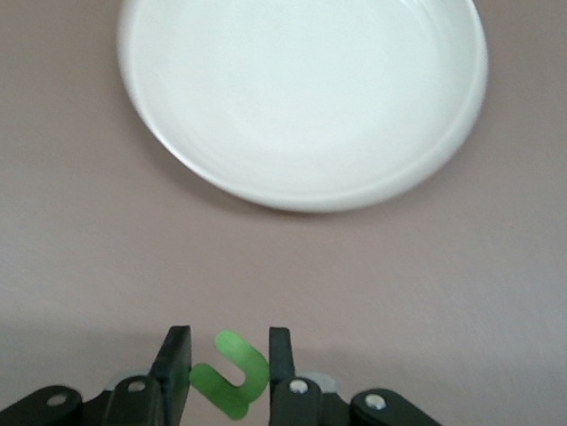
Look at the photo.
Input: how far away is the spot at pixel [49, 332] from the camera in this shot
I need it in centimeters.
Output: 21.5 cm.
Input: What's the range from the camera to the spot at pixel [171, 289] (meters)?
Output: 0.226 m.
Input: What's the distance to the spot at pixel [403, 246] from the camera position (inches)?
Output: 9.5 in.
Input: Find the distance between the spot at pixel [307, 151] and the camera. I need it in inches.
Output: 9.7 in.
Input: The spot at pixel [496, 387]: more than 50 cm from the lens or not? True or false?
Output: False.
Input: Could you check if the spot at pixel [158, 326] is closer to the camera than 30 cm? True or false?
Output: True.
